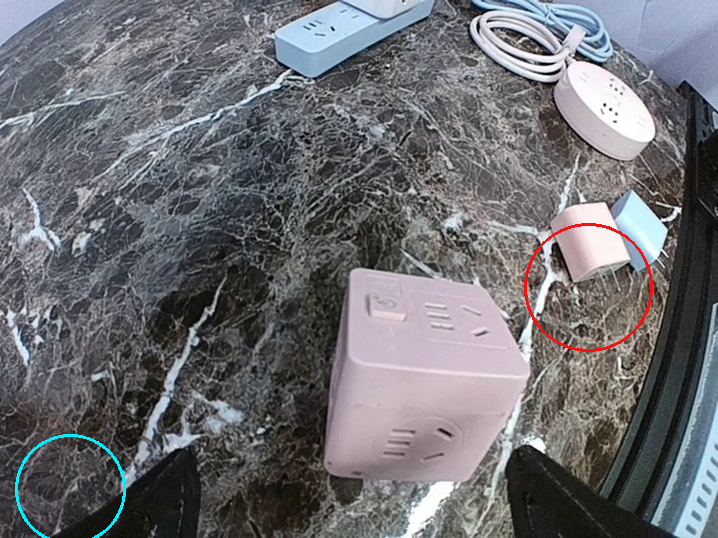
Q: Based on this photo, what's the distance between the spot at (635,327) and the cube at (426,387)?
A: My estimate is 19.8 centimetres.
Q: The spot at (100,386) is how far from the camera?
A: About 16.4 centimetres from the camera.
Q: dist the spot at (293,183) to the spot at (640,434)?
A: Just about 26.9 centimetres.
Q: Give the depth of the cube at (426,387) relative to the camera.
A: I'd say 10.8 centimetres.
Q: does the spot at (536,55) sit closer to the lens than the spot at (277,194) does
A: No
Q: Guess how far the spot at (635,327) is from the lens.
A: 20.8 centimetres.
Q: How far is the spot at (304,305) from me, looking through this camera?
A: About 19.3 centimetres from the camera.
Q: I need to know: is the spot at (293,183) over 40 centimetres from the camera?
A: No
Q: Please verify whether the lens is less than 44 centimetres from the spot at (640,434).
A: Yes
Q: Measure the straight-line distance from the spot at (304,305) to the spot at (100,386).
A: I get 11.7 centimetres.
